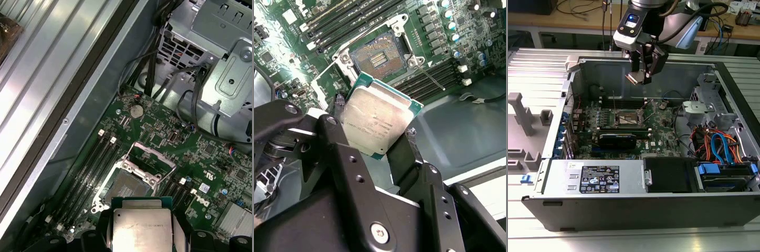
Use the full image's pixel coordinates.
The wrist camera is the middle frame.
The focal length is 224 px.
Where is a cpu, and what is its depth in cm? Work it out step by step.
Pixel: (375, 118)
Endpoints: (345, 102), (401, 133)
Size in pixels = sqrt((401 - 345)**2 + (133 - 102)**2) = 64 px
Physical size ~ 4.3 cm
Distance = focal length * physical size / size in pixels = 224 * 4.3 / 64 = 15.0 cm
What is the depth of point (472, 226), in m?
0.101
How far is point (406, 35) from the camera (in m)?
0.266
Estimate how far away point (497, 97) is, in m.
0.255
